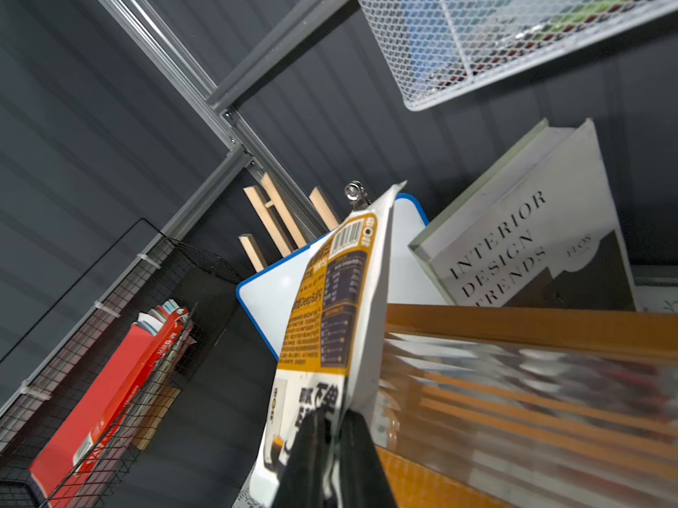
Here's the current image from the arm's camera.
Tell me how far into the scene the book at (528, 243) sits, measured from the camera.
Estimated at 0.277 m.

Compute the depth of pixel (178, 416) in camera coordinates.
Its depth is about 0.533 m.

I want the depth gap: how far behind pixel (150, 390) is pixel (69, 96)?
It's 0.077 m deeper.

What's the camera's distance to pixel (481, 267)?
0.274 m.

Compute the depth of pixel (239, 339) in camera coordinates.
That's 0.611 m.

Distance of pixel (577, 134) from the lens?
I'd estimate 0.247 m.

